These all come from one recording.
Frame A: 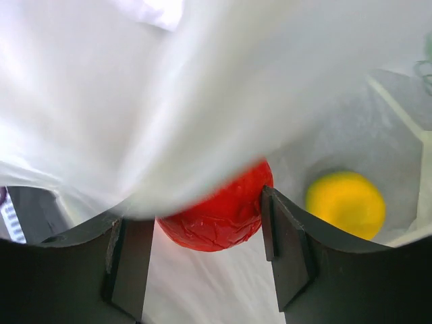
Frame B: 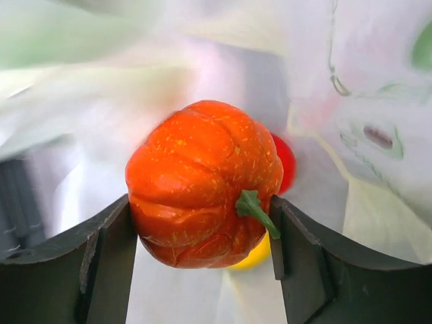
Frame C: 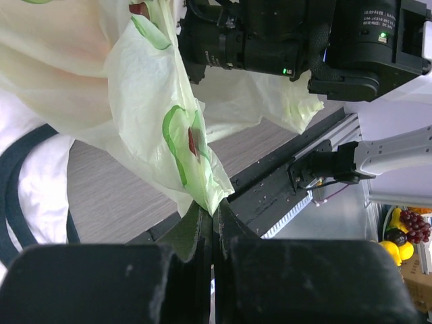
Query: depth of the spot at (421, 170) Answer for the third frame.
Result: Approximately 75.8 centimeters.
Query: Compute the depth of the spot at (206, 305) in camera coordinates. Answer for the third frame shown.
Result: Approximately 7.3 centimeters.
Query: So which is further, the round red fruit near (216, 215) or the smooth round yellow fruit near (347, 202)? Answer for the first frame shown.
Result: The smooth round yellow fruit.
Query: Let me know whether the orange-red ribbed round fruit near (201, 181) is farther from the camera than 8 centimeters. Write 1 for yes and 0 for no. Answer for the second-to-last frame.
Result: 1
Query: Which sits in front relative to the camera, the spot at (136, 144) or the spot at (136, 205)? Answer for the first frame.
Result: The spot at (136, 205).
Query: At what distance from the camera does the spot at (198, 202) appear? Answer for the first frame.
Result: Approximately 13.6 centimeters.
